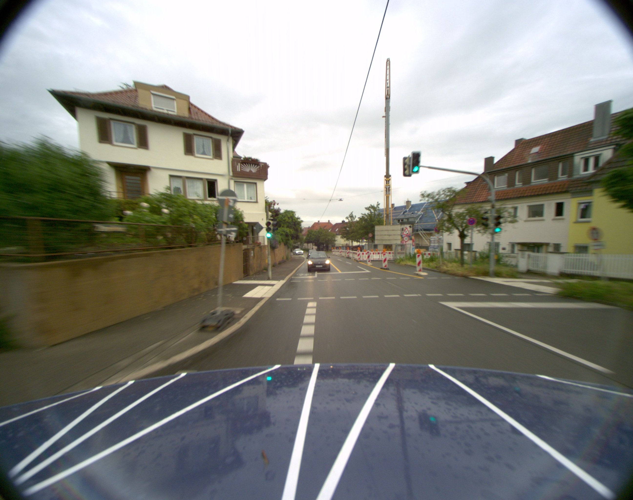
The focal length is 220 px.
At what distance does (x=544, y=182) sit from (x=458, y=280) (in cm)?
1337

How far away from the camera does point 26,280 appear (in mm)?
3117

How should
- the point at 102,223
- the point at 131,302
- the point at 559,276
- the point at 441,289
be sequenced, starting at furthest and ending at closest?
the point at 559,276 > the point at 441,289 > the point at 131,302 > the point at 102,223

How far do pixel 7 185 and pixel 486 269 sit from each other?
1578 cm

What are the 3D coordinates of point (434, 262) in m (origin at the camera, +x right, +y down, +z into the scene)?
(9.47, 0.83, 18.01)

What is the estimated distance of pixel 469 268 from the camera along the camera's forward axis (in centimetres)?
1326

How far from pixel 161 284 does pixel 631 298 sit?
1199cm

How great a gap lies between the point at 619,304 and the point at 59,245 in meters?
12.4

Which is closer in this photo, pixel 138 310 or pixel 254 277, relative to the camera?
pixel 138 310

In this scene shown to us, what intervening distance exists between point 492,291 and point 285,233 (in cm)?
2280

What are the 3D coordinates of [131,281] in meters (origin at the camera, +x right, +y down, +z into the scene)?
(-3.99, 0.61, 4.75)

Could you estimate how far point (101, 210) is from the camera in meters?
4.61

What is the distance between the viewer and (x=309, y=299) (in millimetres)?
7737

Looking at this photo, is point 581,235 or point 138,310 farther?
point 581,235

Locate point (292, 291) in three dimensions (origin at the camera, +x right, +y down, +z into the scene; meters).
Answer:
(-1.03, 1.63, 9.26)

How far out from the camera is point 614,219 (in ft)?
38.7

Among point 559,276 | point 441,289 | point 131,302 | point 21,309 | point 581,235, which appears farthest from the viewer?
point 581,235

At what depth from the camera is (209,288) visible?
8049 millimetres

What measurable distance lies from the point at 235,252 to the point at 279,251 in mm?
13206

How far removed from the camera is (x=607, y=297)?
6013 mm

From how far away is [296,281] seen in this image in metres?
12.1

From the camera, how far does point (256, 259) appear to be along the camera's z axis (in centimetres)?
1425

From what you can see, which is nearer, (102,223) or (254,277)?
(102,223)
